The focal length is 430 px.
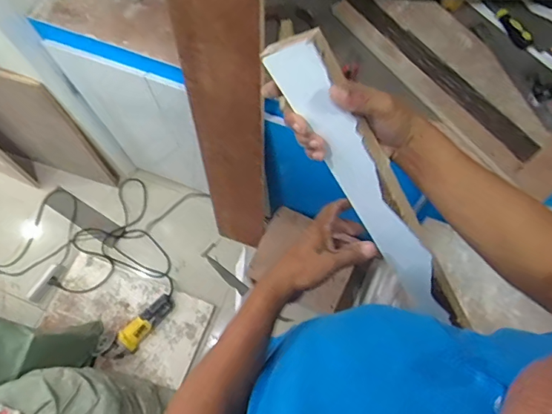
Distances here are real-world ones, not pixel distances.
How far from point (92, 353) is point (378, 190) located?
4.232 ft

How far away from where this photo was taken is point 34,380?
1.097 metres

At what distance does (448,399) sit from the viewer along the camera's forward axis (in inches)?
9.94

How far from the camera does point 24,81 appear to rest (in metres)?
1.178

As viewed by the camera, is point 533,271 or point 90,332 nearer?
point 533,271

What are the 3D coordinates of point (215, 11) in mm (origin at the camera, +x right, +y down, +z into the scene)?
(-105, -338, 739)

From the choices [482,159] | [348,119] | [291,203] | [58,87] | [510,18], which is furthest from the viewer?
[291,203]

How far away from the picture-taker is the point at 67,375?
112.7 centimetres

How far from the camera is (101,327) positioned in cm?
147.7

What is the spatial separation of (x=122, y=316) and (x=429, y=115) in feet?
4.084

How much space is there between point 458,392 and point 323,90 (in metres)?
0.279

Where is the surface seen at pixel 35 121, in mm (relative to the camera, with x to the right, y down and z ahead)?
(-790, -281, 1400)

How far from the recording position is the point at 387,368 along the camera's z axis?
320mm

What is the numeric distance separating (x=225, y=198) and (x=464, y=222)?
931 mm

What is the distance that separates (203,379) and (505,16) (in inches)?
38.76

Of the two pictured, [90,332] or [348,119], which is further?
[90,332]

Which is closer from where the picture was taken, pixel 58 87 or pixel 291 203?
pixel 58 87

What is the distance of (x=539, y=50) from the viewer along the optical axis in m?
0.913

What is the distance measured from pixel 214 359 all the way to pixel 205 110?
26.17 inches

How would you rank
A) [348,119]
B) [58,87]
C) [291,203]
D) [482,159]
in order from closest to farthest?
[348,119], [482,159], [58,87], [291,203]

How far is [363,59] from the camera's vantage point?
0.941 meters

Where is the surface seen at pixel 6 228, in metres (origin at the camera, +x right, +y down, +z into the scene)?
(-1.074, 0.087, 1.699)

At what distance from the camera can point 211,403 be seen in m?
0.422
